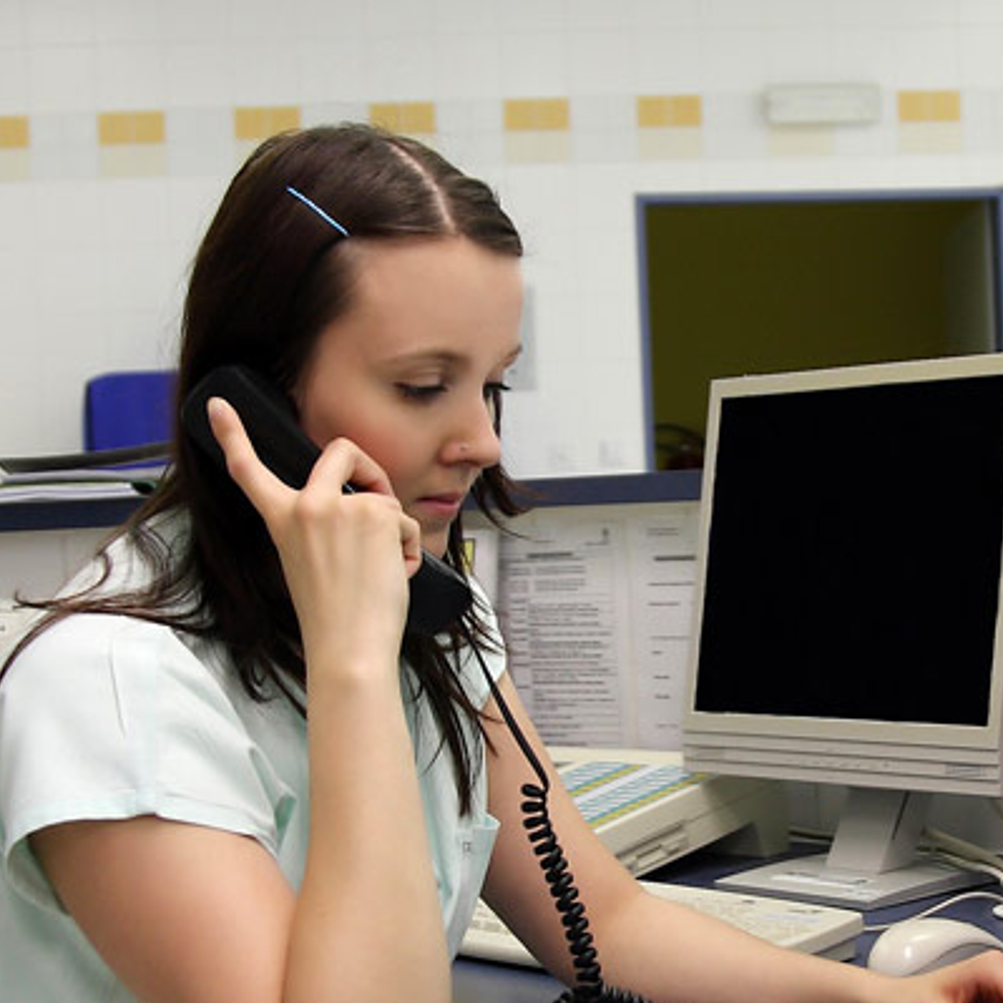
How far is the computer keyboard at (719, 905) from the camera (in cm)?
149.6
